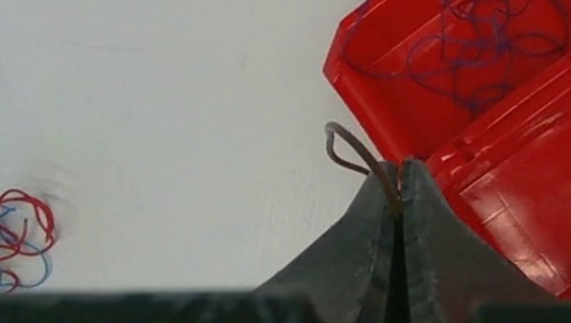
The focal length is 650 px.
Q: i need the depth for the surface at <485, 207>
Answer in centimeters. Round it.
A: 46 cm
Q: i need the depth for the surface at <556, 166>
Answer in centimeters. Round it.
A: 44 cm
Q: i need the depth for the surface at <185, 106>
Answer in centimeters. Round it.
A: 57 cm
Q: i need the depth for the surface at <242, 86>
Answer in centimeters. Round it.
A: 55 cm
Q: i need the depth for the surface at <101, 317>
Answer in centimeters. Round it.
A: 4 cm
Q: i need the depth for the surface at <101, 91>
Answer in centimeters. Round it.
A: 61 cm
